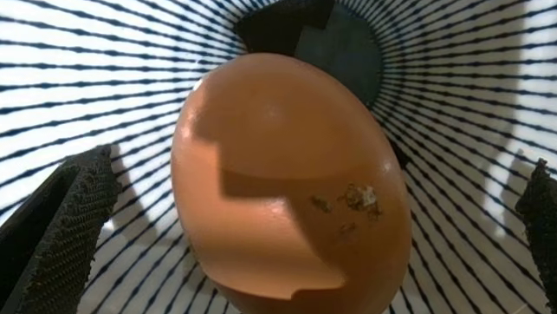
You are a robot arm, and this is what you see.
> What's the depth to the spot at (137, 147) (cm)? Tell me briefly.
The camera depth at the spot at (137, 147) is 12.7 centimeters.
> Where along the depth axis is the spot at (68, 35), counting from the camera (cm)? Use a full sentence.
The spot at (68, 35) lies at roughly 11.8 centimeters from the camera.
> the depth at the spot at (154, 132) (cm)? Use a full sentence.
The distance from the camera to the spot at (154, 132) is 12.7 centimeters.
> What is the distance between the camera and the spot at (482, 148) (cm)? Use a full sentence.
The distance from the camera to the spot at (482, 148) is 14.1 centimeters.
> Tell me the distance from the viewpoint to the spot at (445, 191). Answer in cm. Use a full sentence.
From the lens, the spot at (445, 191) is about 14.2 centimeters away.
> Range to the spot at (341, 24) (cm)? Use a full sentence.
Measured from the camera, the spot at (341, 24) is 12.8 centimeters away.
